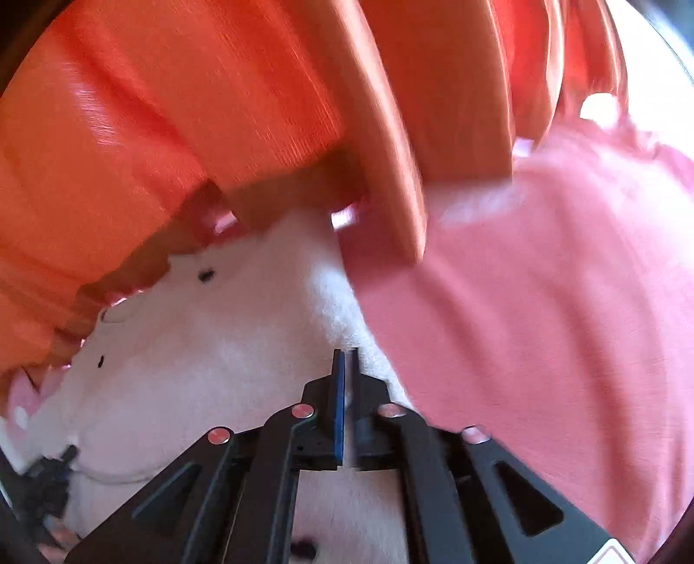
What distance is point x=162, y=480 from the camera at (cm)?
4.5
How far from the camera would you say point x=325, y=402 is (cm)?
9.1
Now determine: point x=320, y=386 or point x=221, y=478, which is farther from the camera?
point x=320, y=386
What's the z-distance of point x=450, y=446 from the camera (cm)?
6.9
distance from camera to point x=418, y=501 (cm)?
4.5
